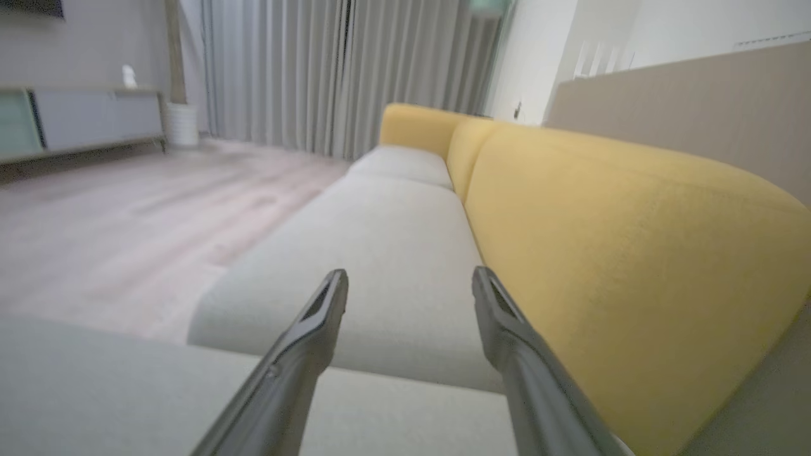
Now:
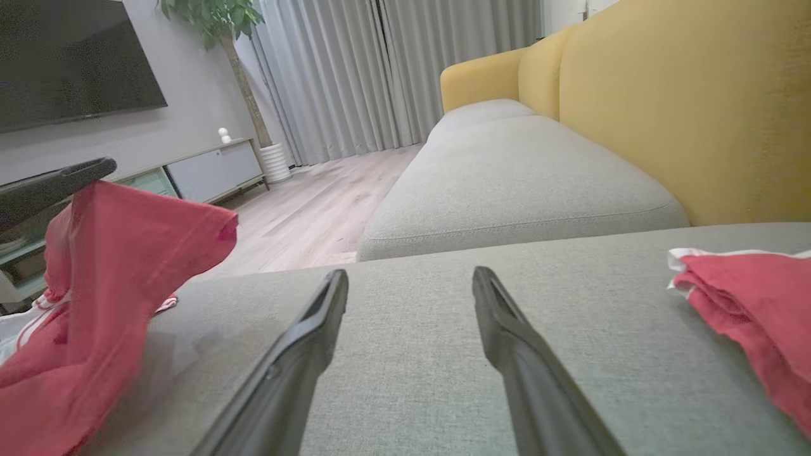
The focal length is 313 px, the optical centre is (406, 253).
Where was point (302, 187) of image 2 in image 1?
[205, 164]
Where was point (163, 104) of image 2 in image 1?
[59, 16]
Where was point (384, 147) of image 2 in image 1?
[313, 150]
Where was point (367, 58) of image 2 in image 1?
[322, 58]
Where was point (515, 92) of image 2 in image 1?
[445, 153]
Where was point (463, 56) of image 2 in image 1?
[414, 92]
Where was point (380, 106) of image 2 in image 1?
[321, 108]
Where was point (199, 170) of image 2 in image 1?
[79, 109]
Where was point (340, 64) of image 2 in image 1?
[292, 52]
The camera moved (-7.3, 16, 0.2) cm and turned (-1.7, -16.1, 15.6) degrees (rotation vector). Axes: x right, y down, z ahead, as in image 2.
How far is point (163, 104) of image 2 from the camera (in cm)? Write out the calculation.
Match in image 1: (59, 16)
Lens distortion: too large to triangulate
Depth by eye ≈ 224.6 cm
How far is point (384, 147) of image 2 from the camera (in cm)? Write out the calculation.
Match in image 1: (313, 150)
Lens distortion: small
Without the rotation = (313, 150) rotated by (1.7, 16.1, -15.6) degrees = (378, 161)
Disparity in y = 161 − 147 = 14 px
Pixels from centre = 161 − 253 = -92 px
Depth = (focal length × move down − pixels from centre × move ahead) ÷ disparity = (313 × 16 − (-92) × 0.2) ÷ 14 = (5008 − (-18.4)) ÷ 14 = 5026.4 ÷ 14 = 359.0 cm
